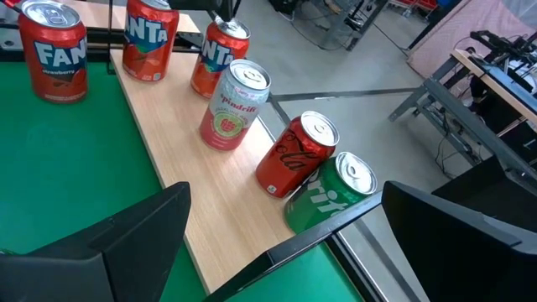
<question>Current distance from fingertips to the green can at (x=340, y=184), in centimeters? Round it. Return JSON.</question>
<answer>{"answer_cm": 20}</answer>
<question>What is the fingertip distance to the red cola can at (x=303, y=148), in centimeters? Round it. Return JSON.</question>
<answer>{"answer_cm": 21}</answer>
